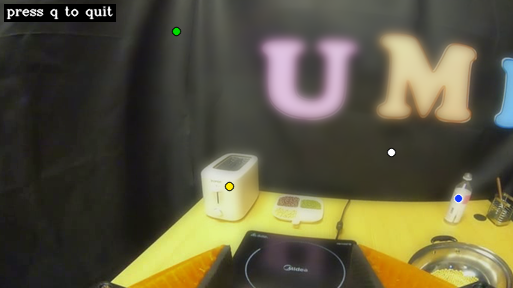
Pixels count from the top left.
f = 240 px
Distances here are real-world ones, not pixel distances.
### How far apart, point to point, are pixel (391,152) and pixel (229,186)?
20 inches

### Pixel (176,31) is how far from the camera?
29 inches

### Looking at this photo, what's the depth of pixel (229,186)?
23 inches

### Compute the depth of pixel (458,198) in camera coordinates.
19 inches

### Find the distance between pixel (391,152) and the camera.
27 inches

